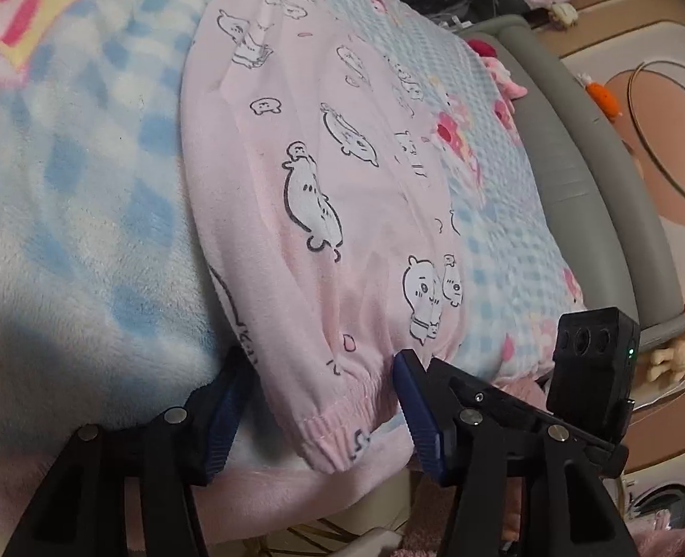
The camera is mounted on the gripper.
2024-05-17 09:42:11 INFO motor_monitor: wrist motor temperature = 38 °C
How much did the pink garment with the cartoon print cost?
The photo can't tell.

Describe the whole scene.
A pink garment printed with white cartoon characters lies on a soft blue and white checkered blanket, with its gathered cuff between two black gripper fingers. A small black device with a green light is at the right. Behind it are a grey padded surface and a few small plush-like items.

is the spot at (531, 325) nearer to camera compared to the spot at (393, 316)
Write 1 for yes and 0 for no.
0

The pink pajama pants located at (329, 182) are how far from the camera? No need to be exact. Reply in plain English.
It's roughly 12 cm from the lens.

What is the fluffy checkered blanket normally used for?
It is normally used to keep someone warm, such as in bed or while resting.

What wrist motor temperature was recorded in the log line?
38 °C

What distance is the spot at (384, 270) from the camera at? No need to be exact. Reply in plain English.
Estimated at 12 cm.

